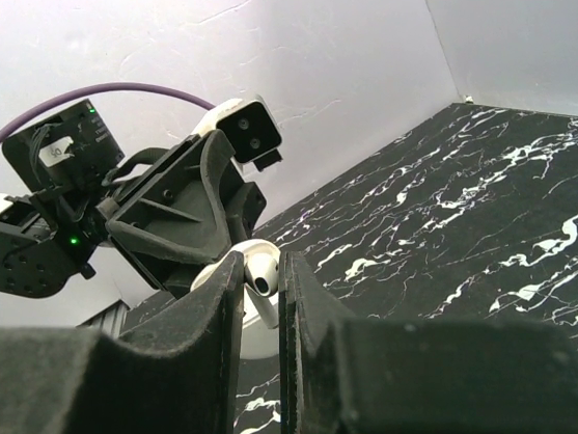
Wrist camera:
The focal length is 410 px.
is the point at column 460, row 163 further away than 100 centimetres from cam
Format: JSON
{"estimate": false}
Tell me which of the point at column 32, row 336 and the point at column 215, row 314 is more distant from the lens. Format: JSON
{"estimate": "point at column 215, row 314"}
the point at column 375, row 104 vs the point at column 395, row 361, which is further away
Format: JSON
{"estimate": "point at column 375, row 104"}
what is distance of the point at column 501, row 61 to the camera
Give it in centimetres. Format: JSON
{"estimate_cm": 62.9}
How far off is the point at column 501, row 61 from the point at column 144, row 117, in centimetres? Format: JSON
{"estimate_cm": 56.8}
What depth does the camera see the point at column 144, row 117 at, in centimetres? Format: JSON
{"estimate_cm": 64.9}
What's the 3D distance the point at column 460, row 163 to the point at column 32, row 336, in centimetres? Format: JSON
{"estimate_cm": 60.7}
